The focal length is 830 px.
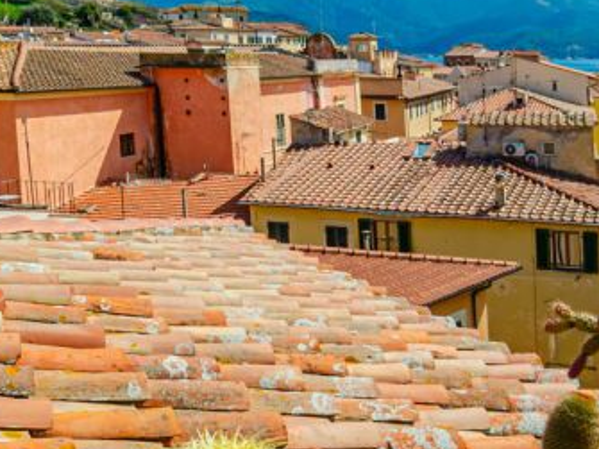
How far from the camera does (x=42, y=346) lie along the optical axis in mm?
4060

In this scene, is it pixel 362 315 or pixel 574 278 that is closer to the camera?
pixel 362 315

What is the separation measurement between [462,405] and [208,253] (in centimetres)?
438

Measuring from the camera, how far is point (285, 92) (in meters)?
32.5

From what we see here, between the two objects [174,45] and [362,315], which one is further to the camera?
[174,45]

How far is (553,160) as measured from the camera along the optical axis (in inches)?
856

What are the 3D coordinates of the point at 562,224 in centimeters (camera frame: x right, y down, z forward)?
(593, 0, 1807)

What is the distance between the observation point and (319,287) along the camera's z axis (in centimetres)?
772

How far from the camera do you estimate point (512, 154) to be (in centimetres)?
2225

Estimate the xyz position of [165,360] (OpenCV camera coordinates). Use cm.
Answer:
(-64, 66, 426)

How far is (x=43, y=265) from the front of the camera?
18.4ft

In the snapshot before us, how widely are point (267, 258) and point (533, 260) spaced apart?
36.5 feet

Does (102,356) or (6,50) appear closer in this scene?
(102,356)

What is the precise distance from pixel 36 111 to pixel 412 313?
19.1m

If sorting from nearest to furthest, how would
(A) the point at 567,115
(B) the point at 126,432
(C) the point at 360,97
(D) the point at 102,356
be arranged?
(B) the point at 126,432 → (D) the point at 102,356 → (A) the point at 567,115 → (C) the point at 360,97

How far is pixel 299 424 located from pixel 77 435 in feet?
3.44

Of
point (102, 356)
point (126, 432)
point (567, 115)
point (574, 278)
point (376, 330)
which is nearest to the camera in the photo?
point (126, 432)

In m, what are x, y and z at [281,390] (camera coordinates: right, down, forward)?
(-0.07, 0.83, 4.32)

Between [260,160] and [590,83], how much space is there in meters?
36.3

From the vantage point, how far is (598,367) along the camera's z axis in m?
15.3

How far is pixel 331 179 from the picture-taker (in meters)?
21.9

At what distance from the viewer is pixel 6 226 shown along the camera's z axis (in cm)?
705

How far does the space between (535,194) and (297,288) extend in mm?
13356
